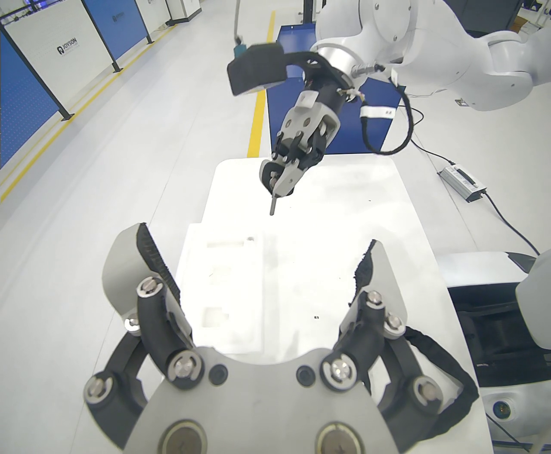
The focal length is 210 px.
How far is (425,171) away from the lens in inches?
56.69

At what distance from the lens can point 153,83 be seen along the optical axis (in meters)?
2.762

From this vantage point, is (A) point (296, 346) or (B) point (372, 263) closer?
(B) point (372, 263)

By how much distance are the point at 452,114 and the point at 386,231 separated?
222.4cm

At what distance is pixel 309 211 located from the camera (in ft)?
1.924

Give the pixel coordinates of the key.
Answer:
(272, 206)

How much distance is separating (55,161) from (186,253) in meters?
2.586

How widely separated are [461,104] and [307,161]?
9.092ft

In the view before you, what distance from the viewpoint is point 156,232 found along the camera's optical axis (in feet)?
4.455

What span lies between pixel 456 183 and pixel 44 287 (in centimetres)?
277.5

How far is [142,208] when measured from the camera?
4.889 ft

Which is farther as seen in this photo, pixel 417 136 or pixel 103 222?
pixel 417 136

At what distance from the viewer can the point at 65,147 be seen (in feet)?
6.932

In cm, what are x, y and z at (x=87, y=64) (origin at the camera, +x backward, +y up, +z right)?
(-271.8, 242.6, -258.1)

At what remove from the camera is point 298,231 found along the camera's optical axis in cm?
55.3

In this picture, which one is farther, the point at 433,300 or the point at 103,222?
the point at 103,222

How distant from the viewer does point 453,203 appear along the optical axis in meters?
1.265

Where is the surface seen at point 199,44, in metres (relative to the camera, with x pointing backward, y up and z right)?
(-3.524, 3.365, -1.165)
